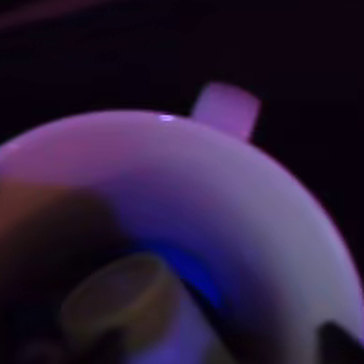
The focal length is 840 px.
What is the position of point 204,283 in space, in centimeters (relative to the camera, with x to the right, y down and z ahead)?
(0.5, 2.4, 19.5)

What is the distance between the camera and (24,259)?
0.180 metres

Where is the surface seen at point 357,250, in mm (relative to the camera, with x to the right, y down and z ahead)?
(51, 20, 241)

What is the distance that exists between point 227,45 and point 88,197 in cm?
10.3

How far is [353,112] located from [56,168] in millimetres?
126

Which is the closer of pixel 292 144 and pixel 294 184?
pixel 294 184

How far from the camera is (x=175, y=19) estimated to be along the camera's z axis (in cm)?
26.6

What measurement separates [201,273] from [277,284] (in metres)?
0.028

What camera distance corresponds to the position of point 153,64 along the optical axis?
0.257 m

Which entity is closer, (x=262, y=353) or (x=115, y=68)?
(x=262, y=353)

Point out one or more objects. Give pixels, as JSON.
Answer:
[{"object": "pale coffee capsule", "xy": [145, 339]}]

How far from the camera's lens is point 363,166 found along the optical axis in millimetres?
254

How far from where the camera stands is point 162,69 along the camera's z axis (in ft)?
0.842

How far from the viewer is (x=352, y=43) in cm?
27.2

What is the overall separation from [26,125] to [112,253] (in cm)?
6.0

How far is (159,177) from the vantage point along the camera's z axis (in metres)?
0.176

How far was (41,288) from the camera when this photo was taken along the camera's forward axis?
191 millimetres
